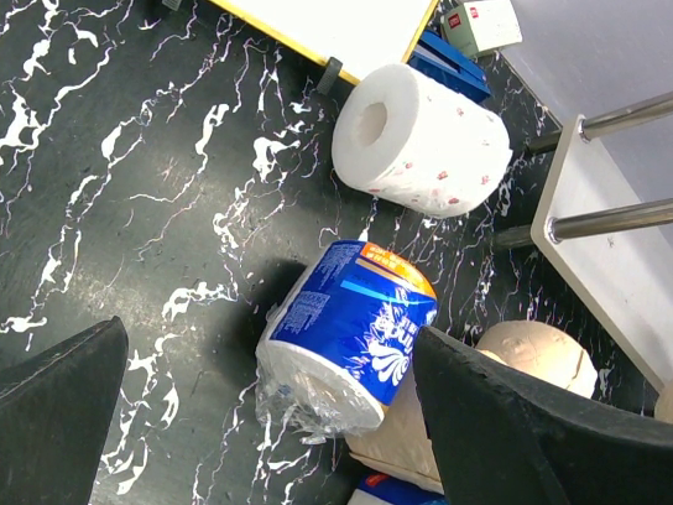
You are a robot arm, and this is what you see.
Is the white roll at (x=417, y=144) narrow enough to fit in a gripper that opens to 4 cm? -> no
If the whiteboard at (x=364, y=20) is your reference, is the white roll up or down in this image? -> down
